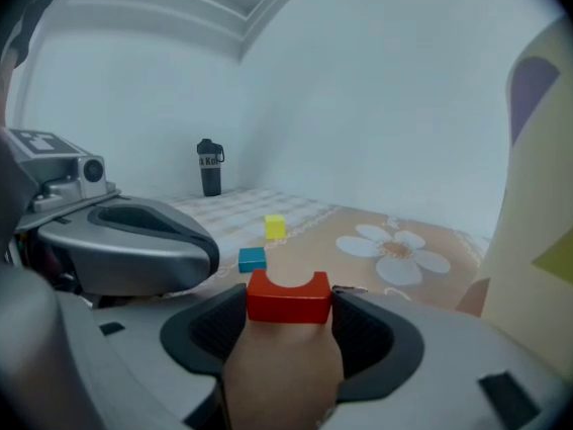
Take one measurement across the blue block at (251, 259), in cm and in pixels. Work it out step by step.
Real size ≈ 3.0 cm
Edges: (238, 261), (265, 258)
Apparent size = sqrt((265 - 238)^2 + (261 - 258)^2) = 27 px
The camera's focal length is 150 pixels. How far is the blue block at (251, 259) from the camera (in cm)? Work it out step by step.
Depth = focal length * real size / apparent size = 150 * 3.0 / 27 = 16.7 cm
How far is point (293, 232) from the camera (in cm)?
26.8
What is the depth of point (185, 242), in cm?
6.8
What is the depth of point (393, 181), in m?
0.347
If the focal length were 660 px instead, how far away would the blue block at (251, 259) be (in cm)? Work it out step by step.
Depth = focal length * real size / apparent size = 660 * 3.0 / 27 = 73.3 cm
